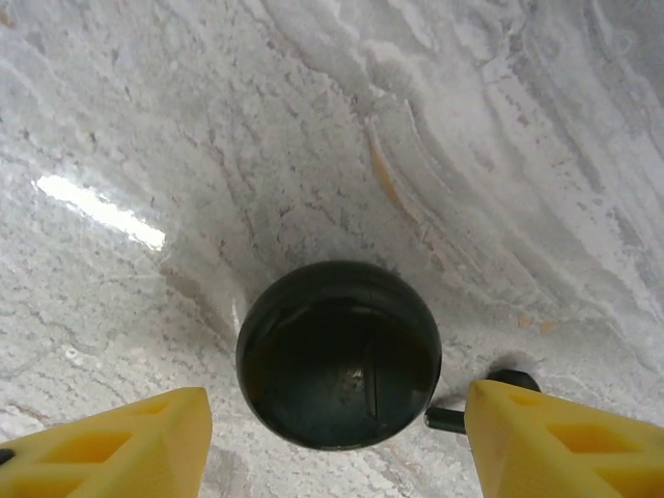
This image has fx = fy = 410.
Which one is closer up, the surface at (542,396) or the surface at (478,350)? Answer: The surface at (542,396).
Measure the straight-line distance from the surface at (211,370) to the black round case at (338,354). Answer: Approximately 4.2 centimetres.
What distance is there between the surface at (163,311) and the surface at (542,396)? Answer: Approximately 9.0 centimetres.
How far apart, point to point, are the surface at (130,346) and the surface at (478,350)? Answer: Approximately 9.6 centimetres.
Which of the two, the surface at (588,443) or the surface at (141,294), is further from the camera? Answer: The surface at (141,294).
